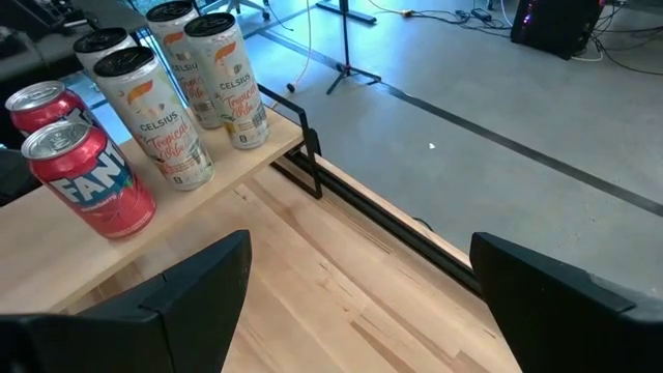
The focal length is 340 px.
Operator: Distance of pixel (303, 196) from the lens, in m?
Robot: 0.579
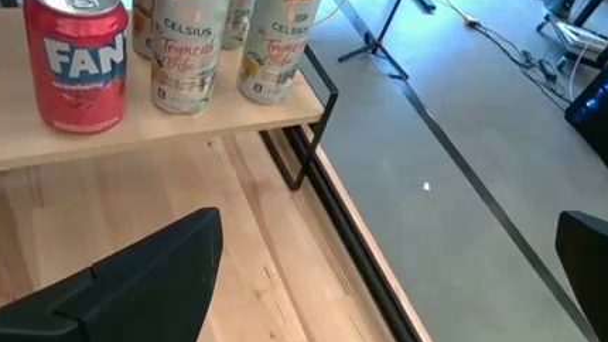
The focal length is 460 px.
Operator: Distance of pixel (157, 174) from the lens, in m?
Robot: 0.583
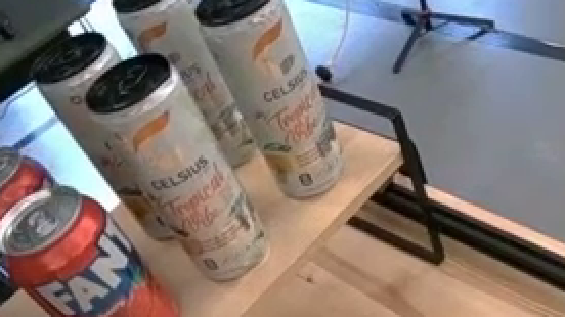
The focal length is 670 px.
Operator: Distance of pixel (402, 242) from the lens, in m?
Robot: 0.637
